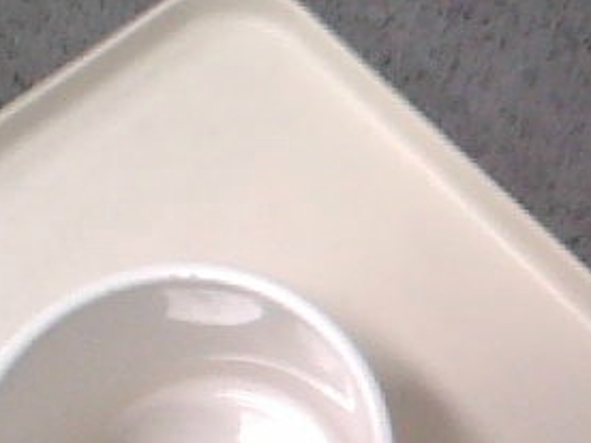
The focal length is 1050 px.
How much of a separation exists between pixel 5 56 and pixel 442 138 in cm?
15.4

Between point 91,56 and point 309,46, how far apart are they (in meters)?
0.073

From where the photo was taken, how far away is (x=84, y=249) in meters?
0.347

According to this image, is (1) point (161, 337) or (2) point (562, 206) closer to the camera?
(1) point (161, 337)

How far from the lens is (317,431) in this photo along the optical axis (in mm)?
305

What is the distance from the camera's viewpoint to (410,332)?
330 millimetres

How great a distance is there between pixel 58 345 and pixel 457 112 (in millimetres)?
174

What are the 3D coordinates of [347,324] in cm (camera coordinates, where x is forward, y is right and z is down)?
(33.2, 1.7, 3.3)

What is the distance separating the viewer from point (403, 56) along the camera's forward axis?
1.233 ft

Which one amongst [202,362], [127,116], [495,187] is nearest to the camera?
[202,362]

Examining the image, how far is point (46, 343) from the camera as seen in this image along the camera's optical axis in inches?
9.65

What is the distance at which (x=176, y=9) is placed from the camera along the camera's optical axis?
0.371 meters

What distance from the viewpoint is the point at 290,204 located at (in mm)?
350

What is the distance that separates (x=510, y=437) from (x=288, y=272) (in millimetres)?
88

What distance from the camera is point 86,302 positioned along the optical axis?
246mm

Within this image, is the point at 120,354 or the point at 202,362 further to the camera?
the point at 202,362

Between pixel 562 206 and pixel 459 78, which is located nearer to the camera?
pixel 562 206

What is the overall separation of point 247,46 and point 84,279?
0.328 feet

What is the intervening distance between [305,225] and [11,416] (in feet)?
0.419

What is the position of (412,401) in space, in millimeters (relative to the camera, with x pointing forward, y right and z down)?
(321, 36, 55)

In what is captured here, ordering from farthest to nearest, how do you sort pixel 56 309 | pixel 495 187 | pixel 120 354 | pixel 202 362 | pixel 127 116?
1. pixel 127 116
2. pixel 495 187
3. pixel 202 362
4. pixel 120 354
5. pixel 56 309

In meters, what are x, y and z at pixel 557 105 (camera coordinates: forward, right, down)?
(0.366, 0.092, -0.041)

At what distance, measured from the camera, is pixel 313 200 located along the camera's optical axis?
35.1cm
